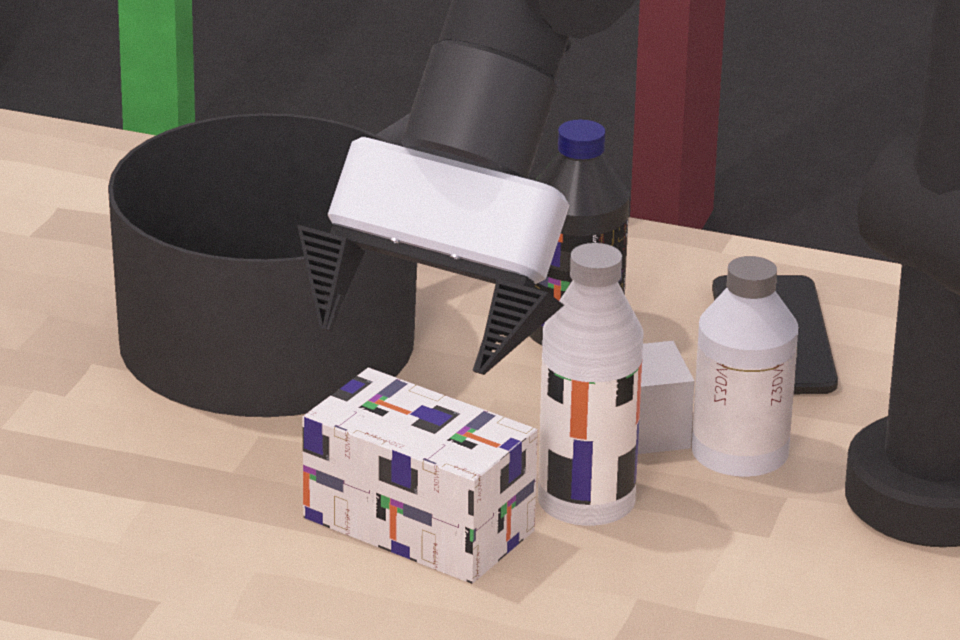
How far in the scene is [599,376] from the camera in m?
2.048

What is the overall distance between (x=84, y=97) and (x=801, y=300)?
1.901 m

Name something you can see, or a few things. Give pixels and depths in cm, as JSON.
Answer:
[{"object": "box", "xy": [419, 474], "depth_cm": 203.1}]

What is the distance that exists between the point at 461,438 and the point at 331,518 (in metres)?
0.102

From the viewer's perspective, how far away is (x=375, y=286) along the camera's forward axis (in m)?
2.187

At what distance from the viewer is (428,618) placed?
2015 millimetres

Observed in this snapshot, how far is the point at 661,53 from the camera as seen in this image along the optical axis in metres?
3.609

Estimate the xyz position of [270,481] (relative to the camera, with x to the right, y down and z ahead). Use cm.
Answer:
(-12.9, 9.9, 213.7)

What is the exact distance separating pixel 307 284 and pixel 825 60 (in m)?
2.134

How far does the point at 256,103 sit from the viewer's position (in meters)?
4.076

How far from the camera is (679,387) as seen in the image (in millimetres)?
2153

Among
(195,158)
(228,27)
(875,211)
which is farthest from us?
(228,27)

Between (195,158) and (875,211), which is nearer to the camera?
(875,211)

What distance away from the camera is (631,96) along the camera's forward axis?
411.0 cm

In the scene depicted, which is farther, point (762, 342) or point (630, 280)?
point (630, 280)

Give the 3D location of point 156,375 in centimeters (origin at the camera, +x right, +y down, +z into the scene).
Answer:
(-20.6, 3.5, 221.5)

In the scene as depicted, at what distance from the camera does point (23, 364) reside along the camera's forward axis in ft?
7.384

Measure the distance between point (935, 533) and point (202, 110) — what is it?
2.101 meters
